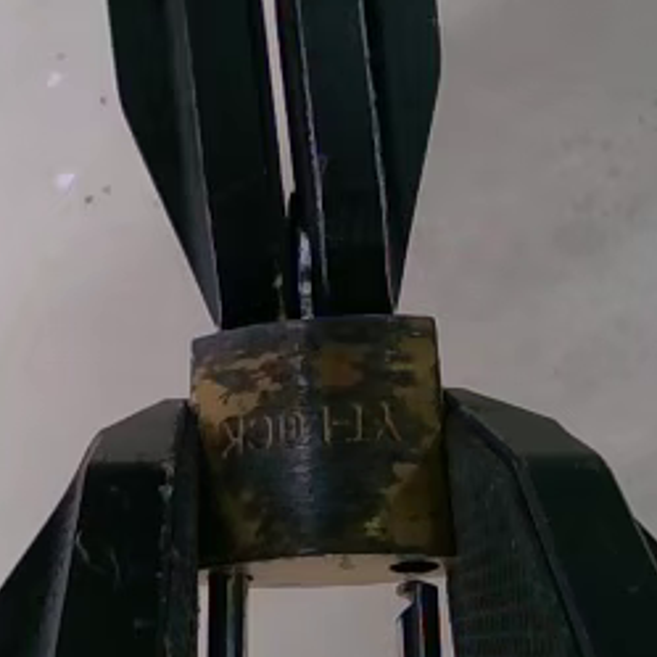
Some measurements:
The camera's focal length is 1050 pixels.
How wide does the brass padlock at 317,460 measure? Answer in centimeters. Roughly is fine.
The physical width of the brass padlock at 317,460 comes out to 2cm.

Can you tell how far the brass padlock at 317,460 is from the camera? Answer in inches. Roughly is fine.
Seen from the camera, the brass padlock at 317,460 lies at a depth of 3in.

